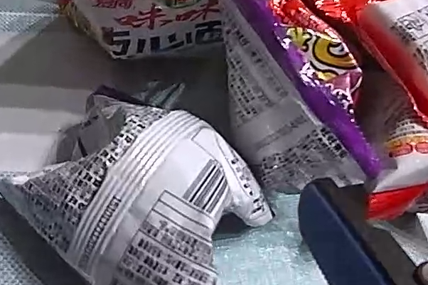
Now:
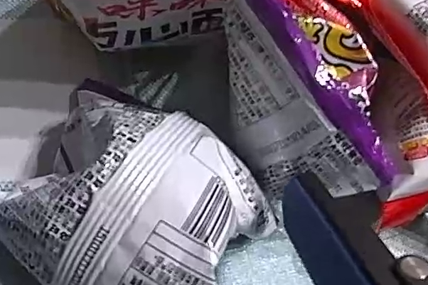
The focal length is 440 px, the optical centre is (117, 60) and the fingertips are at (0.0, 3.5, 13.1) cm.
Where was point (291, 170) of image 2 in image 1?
[283, 162]
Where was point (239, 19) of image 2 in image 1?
[235, 27]
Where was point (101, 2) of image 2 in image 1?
[116, 13]
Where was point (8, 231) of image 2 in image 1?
[32, 206]
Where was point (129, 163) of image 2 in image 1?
[138, 144]
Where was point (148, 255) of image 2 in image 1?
[154, 220]
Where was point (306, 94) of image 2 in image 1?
[294, 92]
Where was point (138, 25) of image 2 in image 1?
[148, 35]
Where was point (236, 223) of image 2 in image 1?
[231, 200]
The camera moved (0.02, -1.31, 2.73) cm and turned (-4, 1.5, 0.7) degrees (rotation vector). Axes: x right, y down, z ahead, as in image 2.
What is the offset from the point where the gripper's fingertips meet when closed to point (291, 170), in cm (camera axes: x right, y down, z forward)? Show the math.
Match in image 1: (283, 162)
Lens distortion: significant, but it mostly cancels in the depth
Corrected for the turn = (283, 162) rotated by (4, -1.5, -0.7) degrees = (269, 127)
Disparity in y = 127 − 170 = -43 px
Pixels from centre = 127 − 60 = 67 px
Depth = (focal length × move down − pixels from centre × move ahead) ÷ disparity = (440 × (-1.31) − 67 × 2.73) ÷ (-43) = (-576.4 − 182.91) ÷ (-43) = -759.31 ÷ (-43) = 17.7 cm
Right of the camera ≈ 7.6 cm
Down from the camera ≈ 4.8 cm
Offset = (right, down, depth) − fingertips = (7.6, 4.8, 17.7) − (0.0, 3.5, 13.1) = (7.6, 1.3, 4.6) cm
Would closing now pinch that exact spot? no
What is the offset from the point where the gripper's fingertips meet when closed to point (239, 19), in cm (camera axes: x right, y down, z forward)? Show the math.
Match in image 1: (235, 27)
Lens distortion: small
Corrected for the turn = (235, 27) rotated by (4, -1.5, -0.7) degrees = (223, -5)
Disparity in y = -5 − 19 = -24 px
Pixels from centre = -5 − 60 = -65 px
Depth = (focal length × move down − pixels from centre × move ahead) ÷ disparity = (440 × (-1.31) − (-65) × 2.73) ÷ (-24) = (-576.4 − (-177.45)) ÷ (-24) = -398.95 ÷ (-24) = 16.6 cm
Right of the camera ≈ 4.8 cm
Down from the camera ≈ -1.6 cm
Offset = (right, down, depth) − fingertips = (4.8, -1.6, 16.6) − (0.0, 3.5, 13.1) = (4.8, -5.1, 3.5) cm
Would closing now pinch that exact spot? no
